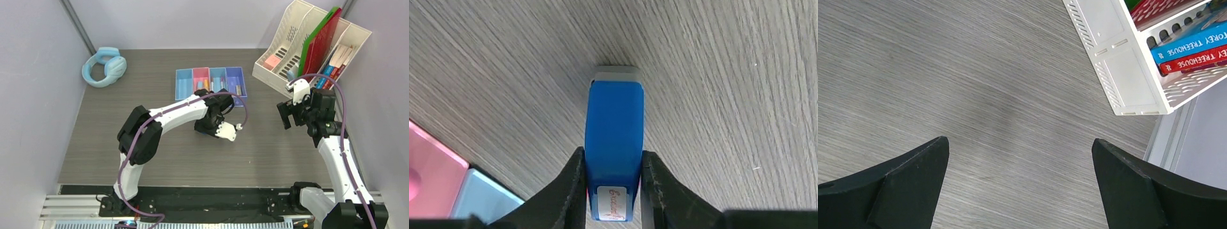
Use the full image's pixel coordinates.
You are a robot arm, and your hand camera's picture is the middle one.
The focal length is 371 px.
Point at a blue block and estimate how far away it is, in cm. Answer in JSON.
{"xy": [616, 127], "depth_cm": 12.8}
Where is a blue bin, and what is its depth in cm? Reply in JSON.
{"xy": [487, 203], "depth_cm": 23.8}
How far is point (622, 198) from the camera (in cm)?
13.4
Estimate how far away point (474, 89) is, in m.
0.181
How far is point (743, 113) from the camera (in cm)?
17.6
